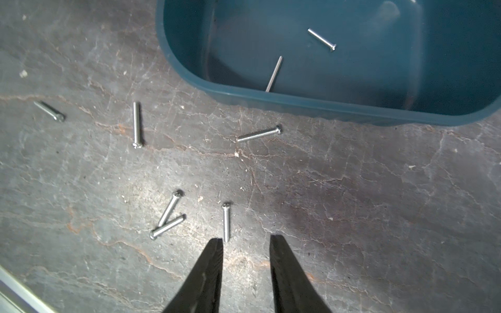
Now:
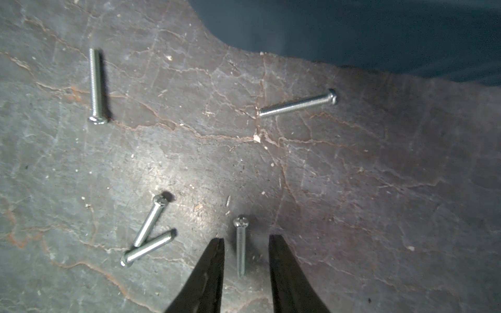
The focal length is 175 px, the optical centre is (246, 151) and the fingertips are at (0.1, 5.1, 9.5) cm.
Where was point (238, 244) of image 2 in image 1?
[225, 221]
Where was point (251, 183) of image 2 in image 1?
[233, 182]
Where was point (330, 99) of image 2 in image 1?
[277, 130]
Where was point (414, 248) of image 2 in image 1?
[333, 218]
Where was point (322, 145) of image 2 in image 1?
[275, 157]
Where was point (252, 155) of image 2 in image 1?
[233, 164]
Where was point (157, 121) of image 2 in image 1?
[174, 145]
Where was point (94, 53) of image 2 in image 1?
[135, 104]
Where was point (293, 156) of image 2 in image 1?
[258, 164]
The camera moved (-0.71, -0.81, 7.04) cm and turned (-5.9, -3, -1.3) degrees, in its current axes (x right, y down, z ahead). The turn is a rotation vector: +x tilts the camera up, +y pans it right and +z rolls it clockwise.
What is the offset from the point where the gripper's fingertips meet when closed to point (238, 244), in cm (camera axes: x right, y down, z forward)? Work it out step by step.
In image 1: (225, 221)
Lens distortion: small
Corrected for the turn = (225, 221) rotated by (5.9, 3, 1.3) degrees = (233, 200)
Shift in y = 200 - 244 = -44 px
Pixels from centre = 200 - 151 = 49 px
Depth = (focal length × move down - pixels from centre × move ahead) / shift = (175 × (-0.81) - 49 × 7.04) / (-44) = (-141.75 - 344.96) / (-44) = -486.71 / (-44) = 11.1 cm
Right of the camera ≈ -0.5 cm
Down from the camera ≈ 5.5 cm
From the fingertips = (right, down, depth) - fingertips = (-0.5, 5.5, 11.1) - (0.1, 5.1, 9.5) = (-0.6, 0.4, 1.6) cm
If I closed now, would that point be between the fingertips? maybe
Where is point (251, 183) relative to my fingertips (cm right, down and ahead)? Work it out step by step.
In image 1: (233, 182)
Lens distortion: small
Corrected for the turn = (233, 182) rotated by (5.9, 3, 1.3) degrees = (242, 163)
Shift in y = 163 - 183 = -20 px
Pixels from centre = 163 - 151 = 12 px
Depth = (focal length × move down - pixels from centre × move ahead) / shift = (175 × (-0.81) - 12 × 7.04) / (-20) = (-141.75 - 84.48) / (-20) = -226.23 / (-20) = 11.3 cm
Right of the camera ≈ 0.3 cm
Down from the camera ≈ 1.9 cm
From the fingertips = (right, down, depth) - fingertips = (0.3, 1.9, 11.3) - (0.1, 5.1, 9.5) = (0.2, -3.2, 1.8) cm
If I closed now, would that point be between the fingertips? no
